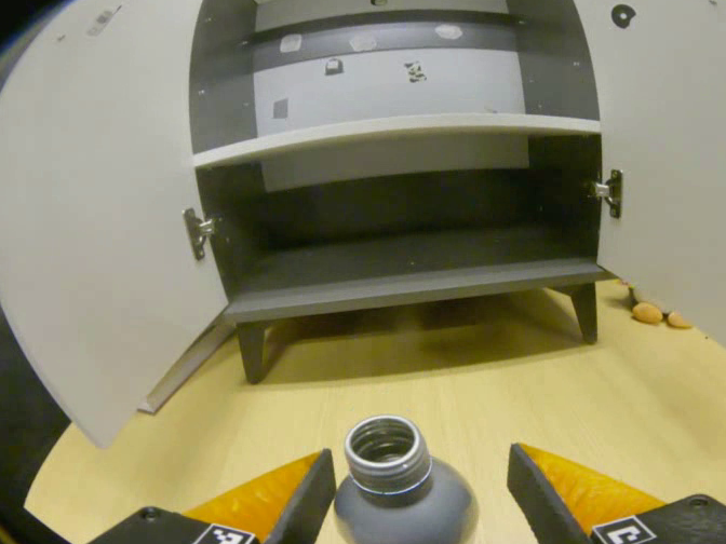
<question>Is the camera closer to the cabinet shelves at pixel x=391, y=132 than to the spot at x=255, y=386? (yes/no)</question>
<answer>Yes</answer>
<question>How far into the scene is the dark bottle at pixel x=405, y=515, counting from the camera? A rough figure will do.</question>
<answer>4 inches</answer>
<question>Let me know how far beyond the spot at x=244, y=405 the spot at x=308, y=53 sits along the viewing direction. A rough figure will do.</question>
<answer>4 inches</answer>
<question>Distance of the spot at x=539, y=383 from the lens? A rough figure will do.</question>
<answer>13 inches</answer>
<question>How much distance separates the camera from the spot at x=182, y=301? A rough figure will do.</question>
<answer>12 inches</answer>
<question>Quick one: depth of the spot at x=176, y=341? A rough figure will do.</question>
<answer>11 inches</answer>
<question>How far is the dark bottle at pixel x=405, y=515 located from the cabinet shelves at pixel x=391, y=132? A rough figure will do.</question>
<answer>13 inches</answer>
